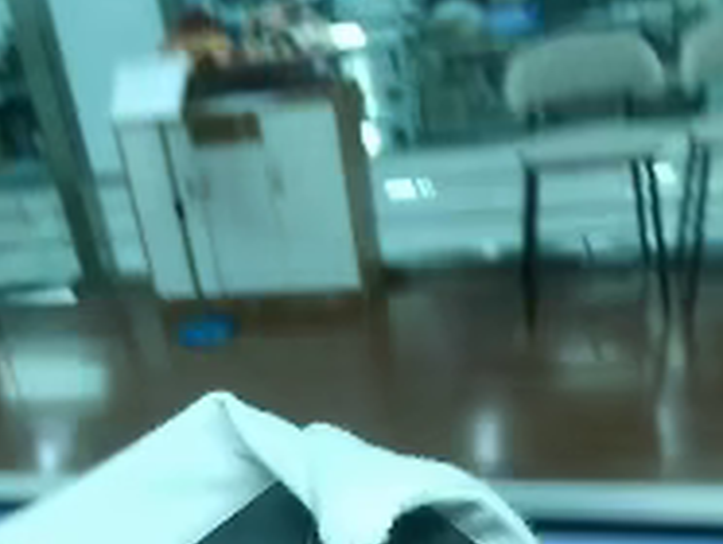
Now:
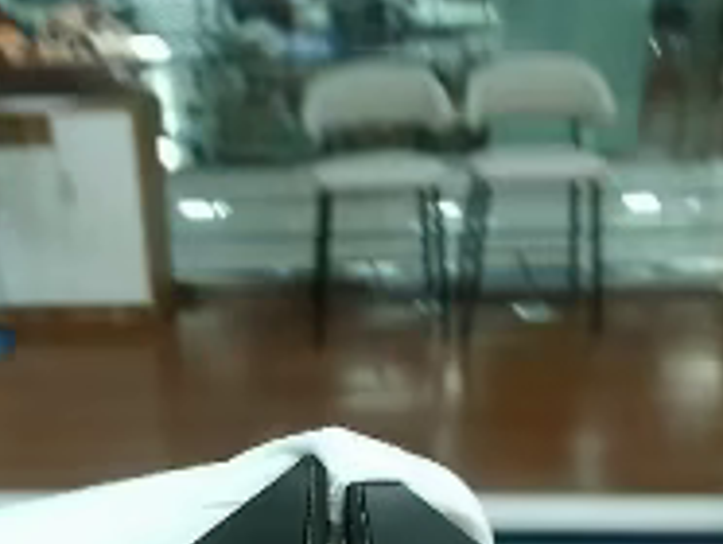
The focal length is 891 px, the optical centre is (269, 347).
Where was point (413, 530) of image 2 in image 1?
on the gripper
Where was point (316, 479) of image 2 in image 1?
on the gripper
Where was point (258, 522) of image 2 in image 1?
on the gripper
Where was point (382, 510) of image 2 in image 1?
on the gripper
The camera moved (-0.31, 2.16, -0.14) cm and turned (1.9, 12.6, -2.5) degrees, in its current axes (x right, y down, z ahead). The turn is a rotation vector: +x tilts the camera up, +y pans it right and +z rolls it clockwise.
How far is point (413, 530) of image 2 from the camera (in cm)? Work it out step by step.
Match in image 1: it moves with the camera, so can't triangulate
Depth by eye ≈ 13.1 cm
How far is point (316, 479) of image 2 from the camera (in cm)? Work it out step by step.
Match in image 1: it moves with the camera, so can't triangulate
Depth by eye ≈ 15.6 cm
